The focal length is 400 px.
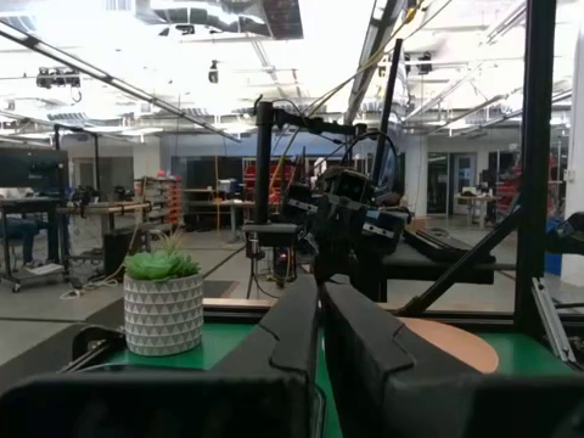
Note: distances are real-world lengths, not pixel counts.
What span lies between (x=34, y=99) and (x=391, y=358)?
7.202 meters

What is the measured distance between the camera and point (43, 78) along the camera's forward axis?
5.711 metres

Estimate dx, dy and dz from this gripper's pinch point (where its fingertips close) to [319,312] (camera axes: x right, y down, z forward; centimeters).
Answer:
(-0.2, 0.0, -2.3)

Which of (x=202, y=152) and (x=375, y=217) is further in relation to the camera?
(x=202, y=152)

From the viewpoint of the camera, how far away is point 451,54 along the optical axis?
5.399 metres

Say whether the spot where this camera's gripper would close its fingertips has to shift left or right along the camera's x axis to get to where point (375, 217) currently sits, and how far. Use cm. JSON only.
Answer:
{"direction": "right", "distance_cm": 12.0}

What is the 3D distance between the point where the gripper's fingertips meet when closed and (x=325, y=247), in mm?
648

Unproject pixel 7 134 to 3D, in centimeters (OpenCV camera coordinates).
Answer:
(-433.5, -129.1, 587.1)

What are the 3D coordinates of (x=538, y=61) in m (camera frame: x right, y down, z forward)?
(0.489, -0.313, 0.790)

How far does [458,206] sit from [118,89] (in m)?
5.336

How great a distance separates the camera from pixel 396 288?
1.465m

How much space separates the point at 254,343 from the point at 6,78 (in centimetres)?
723.2

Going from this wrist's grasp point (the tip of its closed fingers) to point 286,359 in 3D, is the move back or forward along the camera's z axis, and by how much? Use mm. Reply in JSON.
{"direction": "back", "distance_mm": 48}

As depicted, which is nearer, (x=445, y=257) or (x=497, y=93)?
(x=445, y=257)

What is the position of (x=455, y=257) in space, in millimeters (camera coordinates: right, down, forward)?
(559, 131, 1356)

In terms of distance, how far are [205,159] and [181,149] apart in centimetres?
45.5

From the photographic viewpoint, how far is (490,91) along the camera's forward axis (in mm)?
5609

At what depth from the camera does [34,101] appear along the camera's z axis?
5869mm

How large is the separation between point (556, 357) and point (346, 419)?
81.5cm

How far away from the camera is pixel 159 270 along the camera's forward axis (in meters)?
0.672

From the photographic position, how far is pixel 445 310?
0.925 m

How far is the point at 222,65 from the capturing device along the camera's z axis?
5.929 metres

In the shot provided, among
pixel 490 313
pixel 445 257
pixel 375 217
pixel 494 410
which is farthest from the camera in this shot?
pixel 445 257

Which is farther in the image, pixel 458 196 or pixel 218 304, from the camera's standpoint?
pixel 458 196

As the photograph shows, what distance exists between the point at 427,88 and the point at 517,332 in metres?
5.342

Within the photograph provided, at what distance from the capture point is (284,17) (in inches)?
175.64

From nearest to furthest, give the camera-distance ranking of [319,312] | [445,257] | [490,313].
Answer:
[319,312] → [490,313] → [445,257]
